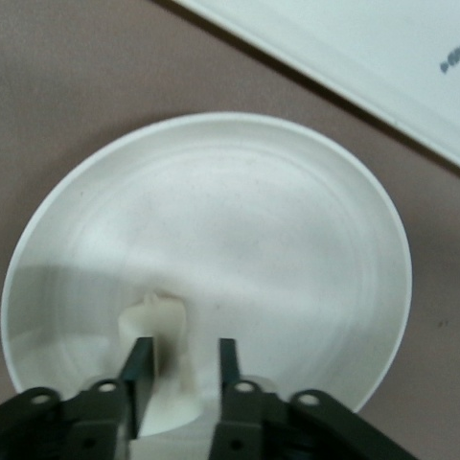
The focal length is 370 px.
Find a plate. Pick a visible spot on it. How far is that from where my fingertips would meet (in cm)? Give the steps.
Where the fingertips would meet: at (184, 374), depth ≈ 16.4 cm
Plate: at (283, 241), depth ≈ 18.4 cm
Ahead = object depth - fingertip depth = 18.4 - 16.4 = 2.0 cm
Right of the fingertips ≈ 4.7 cm
Down from the fingertips ≈ -5.9 cm
Total distance = sqrt(ahead^2 + right^2 + down^2) = sqrt(2.0^2 + 4.7^2 + (-5.9)^2) = 7.8 cm
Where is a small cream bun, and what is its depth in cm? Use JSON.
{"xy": [158, 326], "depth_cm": 17.3}
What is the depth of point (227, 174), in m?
0.169
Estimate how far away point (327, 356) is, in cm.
19.8
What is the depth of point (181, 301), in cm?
18.2
